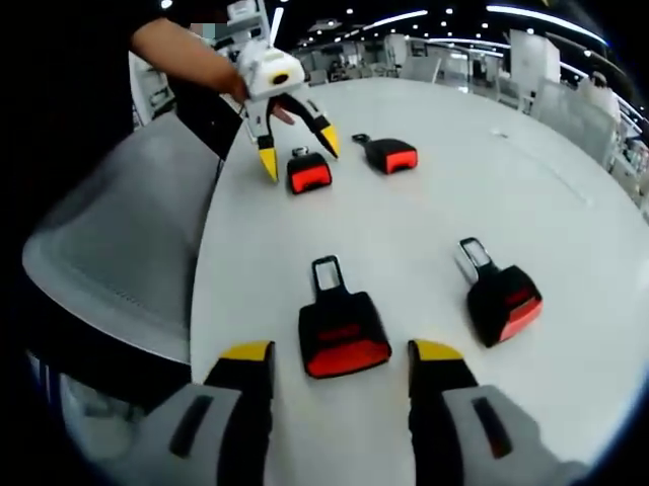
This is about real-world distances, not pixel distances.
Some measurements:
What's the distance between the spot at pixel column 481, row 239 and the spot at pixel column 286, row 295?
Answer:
18.1 cm
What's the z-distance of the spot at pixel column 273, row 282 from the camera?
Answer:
17.6 cm
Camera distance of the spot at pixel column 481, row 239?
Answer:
16.5 cm
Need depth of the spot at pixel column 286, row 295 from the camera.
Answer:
16.6 cm
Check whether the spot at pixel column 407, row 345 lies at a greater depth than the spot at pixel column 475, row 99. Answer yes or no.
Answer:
No
